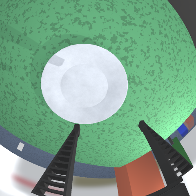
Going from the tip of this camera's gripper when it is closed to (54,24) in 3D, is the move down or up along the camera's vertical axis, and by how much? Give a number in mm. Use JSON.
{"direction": "up", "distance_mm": 212}

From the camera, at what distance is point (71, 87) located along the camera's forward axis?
0.721 ft

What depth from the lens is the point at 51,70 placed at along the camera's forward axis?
0.179 meters

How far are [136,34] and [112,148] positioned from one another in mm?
458

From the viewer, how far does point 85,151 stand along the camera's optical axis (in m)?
0.396

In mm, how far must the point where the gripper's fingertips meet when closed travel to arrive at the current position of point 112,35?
187

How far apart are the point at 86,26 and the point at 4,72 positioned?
28.3cm

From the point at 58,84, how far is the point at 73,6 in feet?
0.635

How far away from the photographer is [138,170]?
735mm

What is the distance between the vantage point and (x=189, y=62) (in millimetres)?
199

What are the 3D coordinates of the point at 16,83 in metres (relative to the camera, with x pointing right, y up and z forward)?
(-0.247, 0.046, 0.197)

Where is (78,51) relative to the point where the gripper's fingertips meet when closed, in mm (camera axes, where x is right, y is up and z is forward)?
(-60, 143, 13)

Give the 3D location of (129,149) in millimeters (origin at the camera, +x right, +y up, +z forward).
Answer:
(171, -276, 423)

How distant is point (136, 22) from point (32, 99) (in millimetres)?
355

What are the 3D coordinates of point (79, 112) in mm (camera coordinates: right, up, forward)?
(-51, -42, 254)

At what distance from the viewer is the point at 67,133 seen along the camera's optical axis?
315 mm

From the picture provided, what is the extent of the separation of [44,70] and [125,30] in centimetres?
20.3

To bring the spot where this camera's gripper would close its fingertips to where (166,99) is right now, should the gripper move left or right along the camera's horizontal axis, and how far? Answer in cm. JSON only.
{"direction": "right", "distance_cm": 22.9}

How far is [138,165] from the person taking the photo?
31.64 inches

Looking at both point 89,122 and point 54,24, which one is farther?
point 89,122

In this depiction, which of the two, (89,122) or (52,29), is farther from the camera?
(89,122)

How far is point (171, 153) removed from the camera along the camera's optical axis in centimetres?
7.6

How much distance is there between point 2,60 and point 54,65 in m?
0.201

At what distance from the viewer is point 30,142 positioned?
35.3 cm
